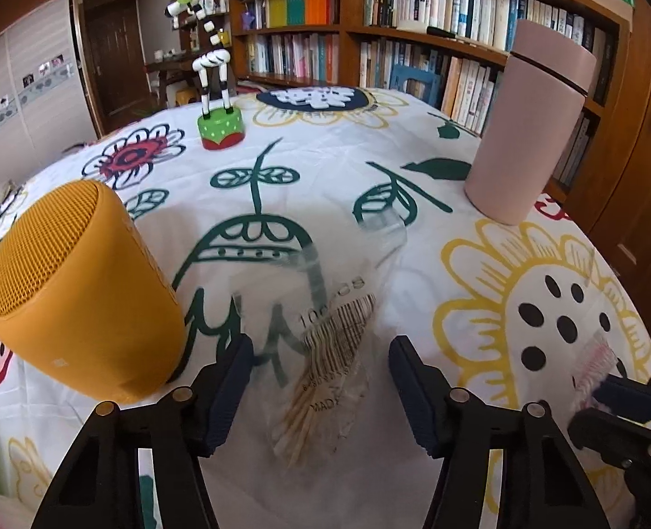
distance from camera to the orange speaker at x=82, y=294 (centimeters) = 5
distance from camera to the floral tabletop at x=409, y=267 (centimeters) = 16
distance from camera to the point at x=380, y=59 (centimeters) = 73
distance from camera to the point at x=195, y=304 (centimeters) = 13
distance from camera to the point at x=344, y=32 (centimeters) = 68
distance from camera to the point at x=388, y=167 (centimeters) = 23
